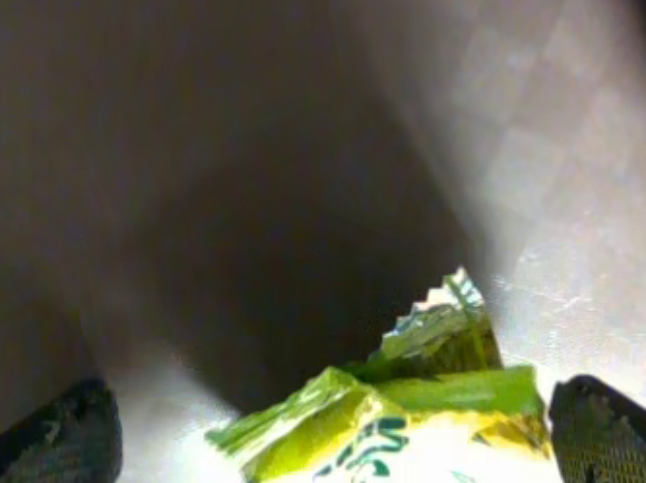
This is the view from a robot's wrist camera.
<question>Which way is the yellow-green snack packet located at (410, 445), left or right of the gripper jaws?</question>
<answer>Right</answer>
